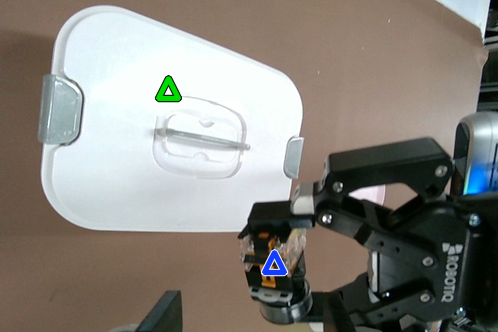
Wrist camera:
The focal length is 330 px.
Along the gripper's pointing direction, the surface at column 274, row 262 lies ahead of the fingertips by 4 centimetres.
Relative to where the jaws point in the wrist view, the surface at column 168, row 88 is 16 centimetres up.
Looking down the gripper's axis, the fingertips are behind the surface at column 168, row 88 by 22 centimetres.
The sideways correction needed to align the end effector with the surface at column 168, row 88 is 11 centimetres left.
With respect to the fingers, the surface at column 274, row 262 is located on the right.
